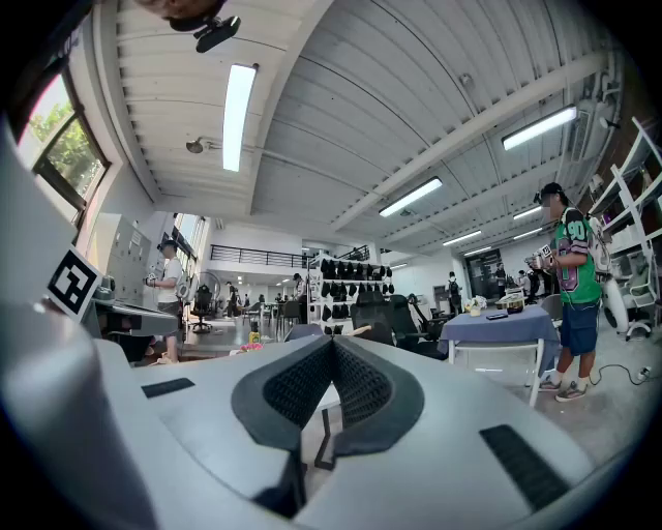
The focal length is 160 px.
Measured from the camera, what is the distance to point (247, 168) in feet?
6.354

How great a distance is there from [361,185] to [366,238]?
200.0cm

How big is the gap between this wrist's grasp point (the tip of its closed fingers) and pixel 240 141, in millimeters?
1860

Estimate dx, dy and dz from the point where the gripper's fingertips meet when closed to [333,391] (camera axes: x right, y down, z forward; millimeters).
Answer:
(9, 405, 346)

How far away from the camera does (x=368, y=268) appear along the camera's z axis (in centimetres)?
343.4

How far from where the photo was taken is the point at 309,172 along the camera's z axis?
214.0cm

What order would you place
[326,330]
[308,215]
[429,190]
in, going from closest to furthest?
1. [429,190]
2. [326,330]
3. [308,215]

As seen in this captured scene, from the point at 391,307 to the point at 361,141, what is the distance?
2.043 meters

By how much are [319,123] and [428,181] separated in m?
1.620

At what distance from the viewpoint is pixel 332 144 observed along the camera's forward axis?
1.700m

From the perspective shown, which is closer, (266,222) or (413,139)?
(413,139)

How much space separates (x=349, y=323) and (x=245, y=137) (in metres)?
3.205

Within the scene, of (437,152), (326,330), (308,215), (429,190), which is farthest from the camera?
(308,215)

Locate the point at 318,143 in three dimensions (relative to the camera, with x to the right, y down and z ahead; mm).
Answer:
(-184, -1442, 1673)

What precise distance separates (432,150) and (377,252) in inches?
117.62

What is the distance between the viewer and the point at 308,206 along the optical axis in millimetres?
3003

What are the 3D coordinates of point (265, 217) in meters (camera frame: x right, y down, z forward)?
(-1.385, -0.865, 3.007)

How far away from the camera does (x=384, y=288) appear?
3.520 metres

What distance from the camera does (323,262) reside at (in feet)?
9.345

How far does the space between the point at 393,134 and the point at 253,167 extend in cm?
178.0

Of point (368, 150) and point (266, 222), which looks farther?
point (266, 222)

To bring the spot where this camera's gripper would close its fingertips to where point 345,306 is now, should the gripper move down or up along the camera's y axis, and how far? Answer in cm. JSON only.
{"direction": "down", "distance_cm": 81.0}

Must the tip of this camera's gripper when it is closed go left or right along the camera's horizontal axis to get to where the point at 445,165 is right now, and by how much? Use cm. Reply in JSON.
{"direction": "right", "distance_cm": 174.9}

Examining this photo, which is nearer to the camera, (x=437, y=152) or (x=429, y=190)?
(x=437, y=152)

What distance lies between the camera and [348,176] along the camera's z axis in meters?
2.274

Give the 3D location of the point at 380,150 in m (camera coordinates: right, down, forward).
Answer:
(0.624, -1.453, 1.790)

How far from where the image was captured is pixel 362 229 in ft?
13.332
